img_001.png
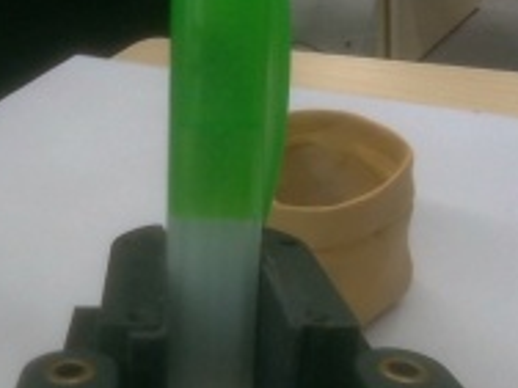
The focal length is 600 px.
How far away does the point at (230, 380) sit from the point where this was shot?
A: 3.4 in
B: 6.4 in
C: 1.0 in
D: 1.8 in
A
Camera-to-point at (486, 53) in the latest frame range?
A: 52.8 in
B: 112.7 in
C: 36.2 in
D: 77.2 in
D
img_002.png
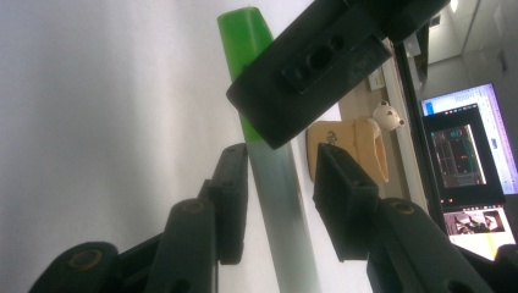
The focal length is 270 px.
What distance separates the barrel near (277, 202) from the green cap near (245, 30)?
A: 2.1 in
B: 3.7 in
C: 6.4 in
A
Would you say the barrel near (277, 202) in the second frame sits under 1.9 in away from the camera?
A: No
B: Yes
A
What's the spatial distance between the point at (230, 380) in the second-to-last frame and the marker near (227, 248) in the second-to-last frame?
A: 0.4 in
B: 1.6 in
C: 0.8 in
C
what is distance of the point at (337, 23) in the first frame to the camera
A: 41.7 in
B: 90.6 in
B
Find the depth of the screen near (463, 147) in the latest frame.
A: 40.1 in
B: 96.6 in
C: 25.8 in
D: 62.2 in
D
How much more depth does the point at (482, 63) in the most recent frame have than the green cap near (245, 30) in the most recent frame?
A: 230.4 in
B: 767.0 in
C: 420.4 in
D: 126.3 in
D
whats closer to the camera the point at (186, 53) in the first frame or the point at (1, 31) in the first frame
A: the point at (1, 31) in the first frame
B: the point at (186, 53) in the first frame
B
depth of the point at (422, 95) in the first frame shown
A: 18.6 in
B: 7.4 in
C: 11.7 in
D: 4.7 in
A
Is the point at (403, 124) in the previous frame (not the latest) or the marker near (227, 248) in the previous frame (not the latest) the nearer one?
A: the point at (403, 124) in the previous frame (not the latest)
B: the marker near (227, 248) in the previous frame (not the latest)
B
